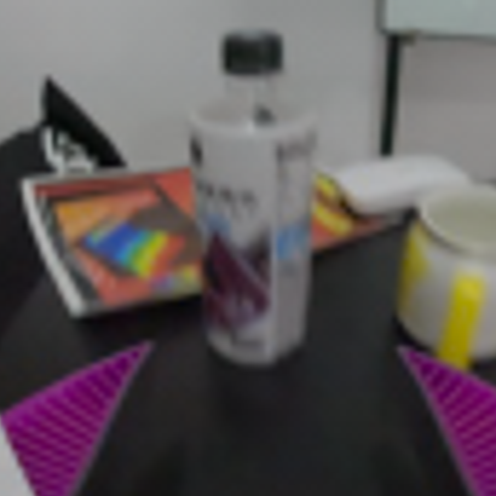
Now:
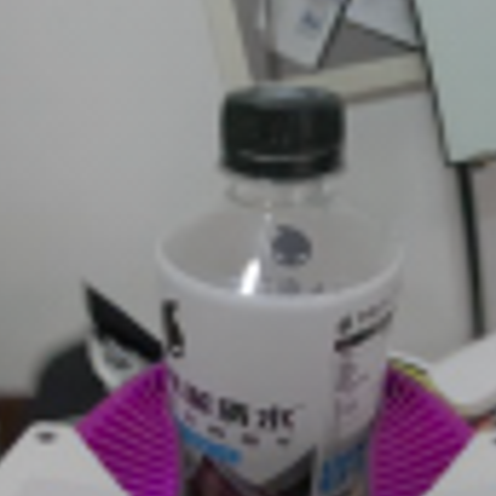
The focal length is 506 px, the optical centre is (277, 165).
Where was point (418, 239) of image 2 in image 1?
[342, 106]
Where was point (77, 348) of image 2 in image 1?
[31, 138]
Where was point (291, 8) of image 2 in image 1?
out of view
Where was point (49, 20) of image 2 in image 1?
out of view
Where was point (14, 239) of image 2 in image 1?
out of view
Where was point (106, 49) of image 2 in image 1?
out of view
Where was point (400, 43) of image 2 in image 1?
out of view
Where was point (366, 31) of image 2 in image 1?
out of view
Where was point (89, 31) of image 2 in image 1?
out of view
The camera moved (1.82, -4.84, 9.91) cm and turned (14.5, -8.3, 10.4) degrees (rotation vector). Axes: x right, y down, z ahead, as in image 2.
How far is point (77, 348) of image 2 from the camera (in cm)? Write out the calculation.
Match in image 1: (31, 138)
Lens distortion: too large to triangulate
Estimated depth ≈ 57.4 cm
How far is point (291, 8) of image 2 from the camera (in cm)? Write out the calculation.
Match in image 1: out of view, so can't triangulate
Estimated depth ≈ 105.1 cm
